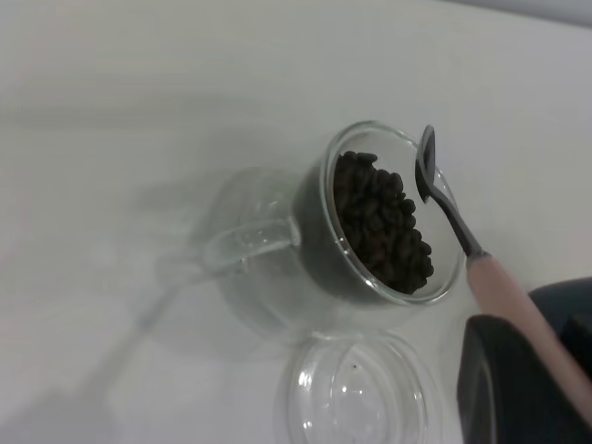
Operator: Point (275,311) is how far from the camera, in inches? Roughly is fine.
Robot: 12
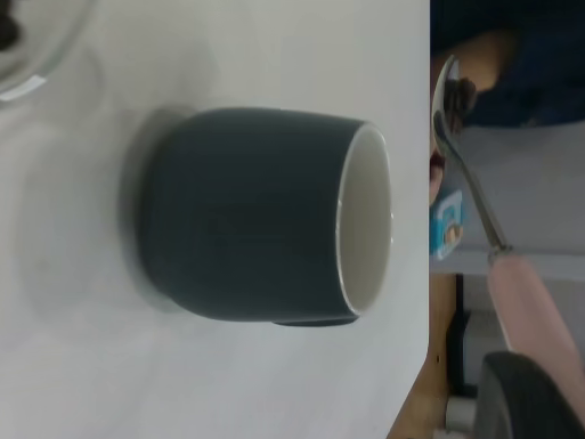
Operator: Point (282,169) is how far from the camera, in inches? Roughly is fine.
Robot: 10
